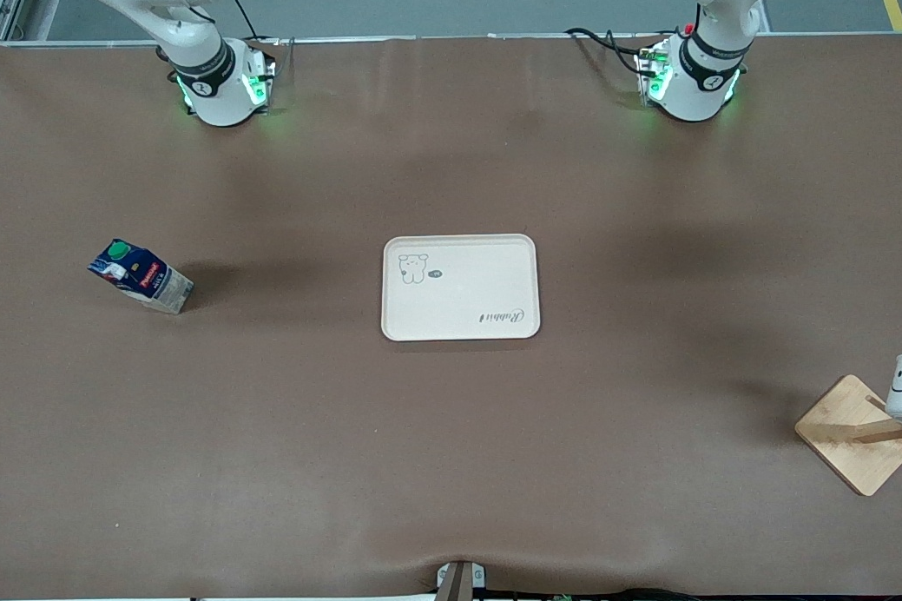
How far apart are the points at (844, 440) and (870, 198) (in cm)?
53.1
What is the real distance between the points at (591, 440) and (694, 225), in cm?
49.6
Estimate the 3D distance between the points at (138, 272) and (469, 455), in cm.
65.7
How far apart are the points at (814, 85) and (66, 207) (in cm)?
167.4
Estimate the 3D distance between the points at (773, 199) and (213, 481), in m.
1.23
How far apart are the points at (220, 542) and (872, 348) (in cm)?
123.8
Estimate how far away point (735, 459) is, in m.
1.01
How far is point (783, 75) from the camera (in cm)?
131.0
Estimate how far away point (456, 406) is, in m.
1.06
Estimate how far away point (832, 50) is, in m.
1.33
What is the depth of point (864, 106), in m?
1.28
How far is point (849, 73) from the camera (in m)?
1.31
